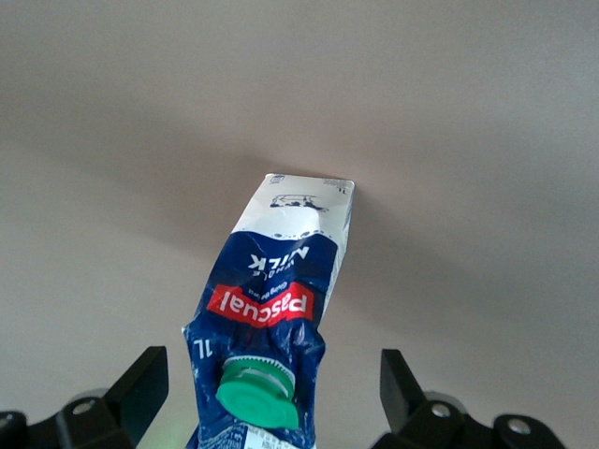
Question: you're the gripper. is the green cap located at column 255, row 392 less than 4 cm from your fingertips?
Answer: Yes.

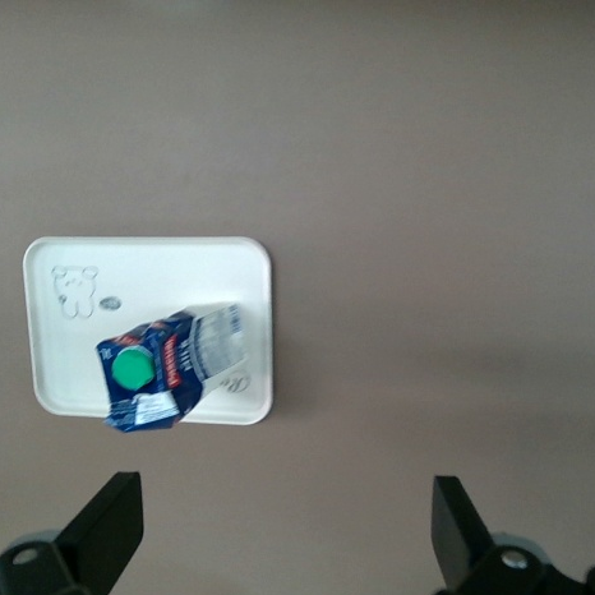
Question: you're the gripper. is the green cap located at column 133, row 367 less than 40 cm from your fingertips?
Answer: Yes.

